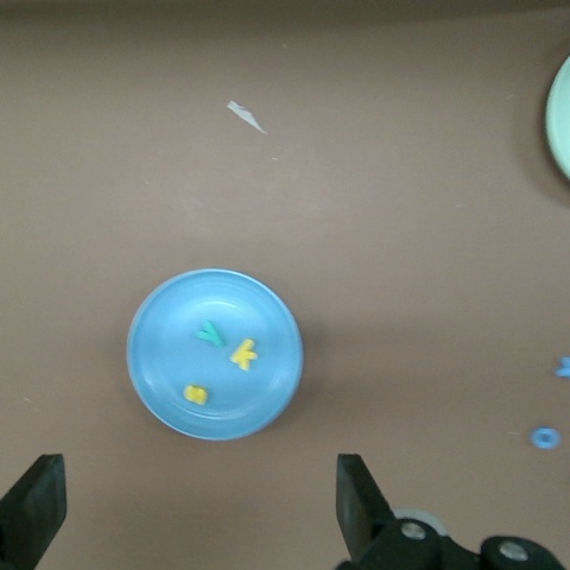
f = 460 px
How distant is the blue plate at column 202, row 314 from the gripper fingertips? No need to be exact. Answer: 38 cm.
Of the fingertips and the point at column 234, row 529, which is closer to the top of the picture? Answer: The fingertips.
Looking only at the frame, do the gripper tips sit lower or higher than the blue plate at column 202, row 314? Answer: Lower.
